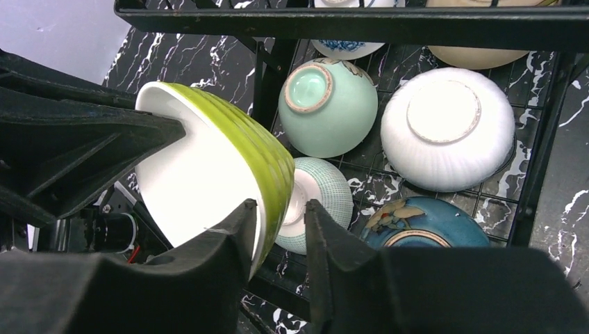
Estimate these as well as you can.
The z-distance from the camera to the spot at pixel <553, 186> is 0.278 m.
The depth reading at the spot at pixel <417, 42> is 0.122 m.
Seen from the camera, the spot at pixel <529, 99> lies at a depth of 0.297 m.
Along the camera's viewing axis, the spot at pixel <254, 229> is 0.127 m out.
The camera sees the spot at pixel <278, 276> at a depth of 0.381 m.
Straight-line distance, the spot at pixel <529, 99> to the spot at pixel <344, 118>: 0.184 m.
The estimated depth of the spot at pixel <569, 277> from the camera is 0.263 m.
